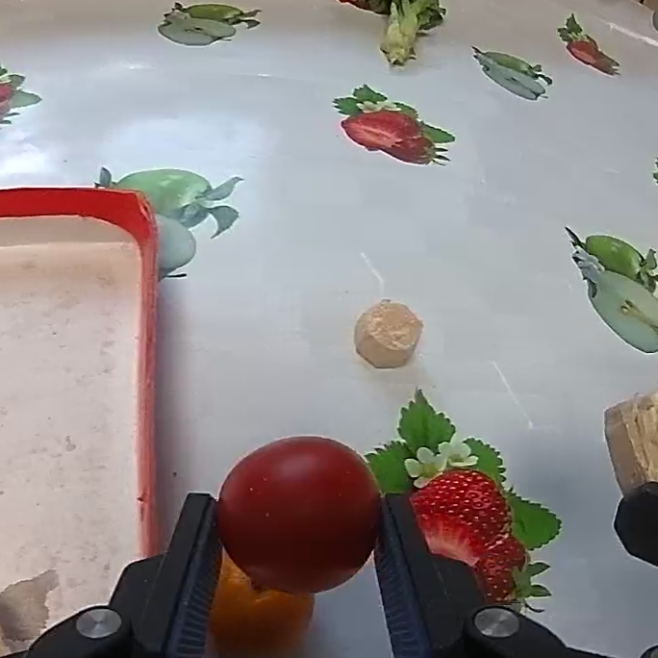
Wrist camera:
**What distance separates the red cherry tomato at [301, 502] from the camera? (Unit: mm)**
Around 110 millimetres.

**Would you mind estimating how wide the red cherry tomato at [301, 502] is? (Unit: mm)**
Around 32 millimetres.

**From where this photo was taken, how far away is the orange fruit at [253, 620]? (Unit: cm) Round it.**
Around 16 centimetres.

